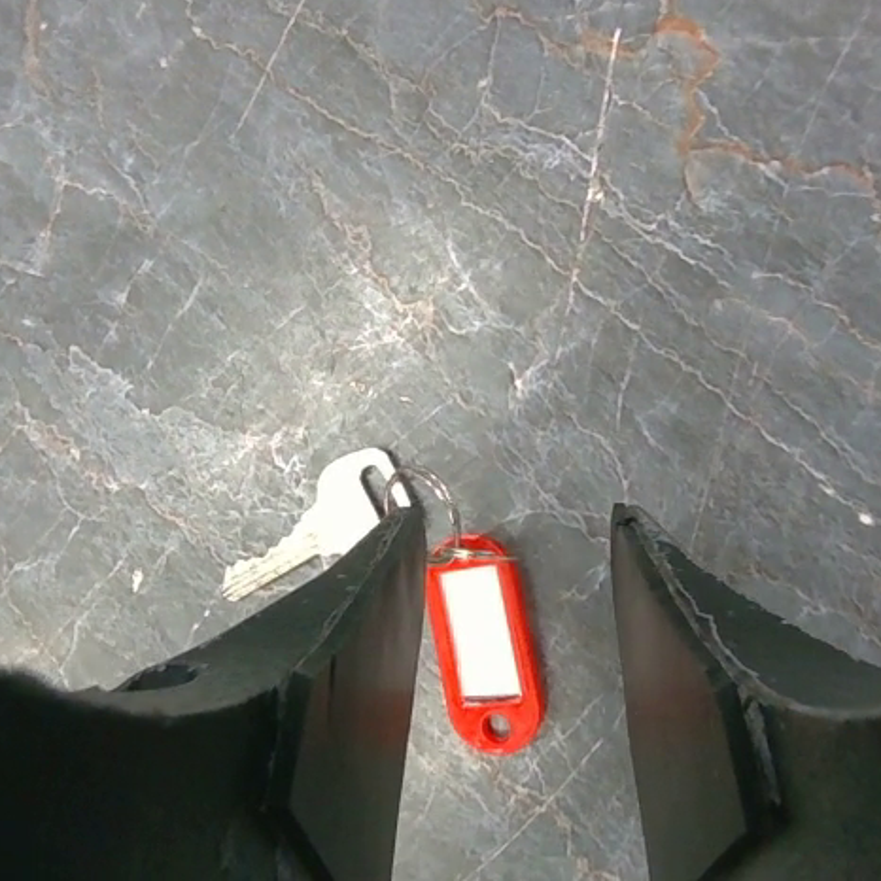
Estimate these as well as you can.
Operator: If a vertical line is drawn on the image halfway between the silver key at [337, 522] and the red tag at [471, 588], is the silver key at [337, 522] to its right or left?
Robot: left
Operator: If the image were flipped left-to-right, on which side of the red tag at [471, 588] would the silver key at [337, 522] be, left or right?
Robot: right
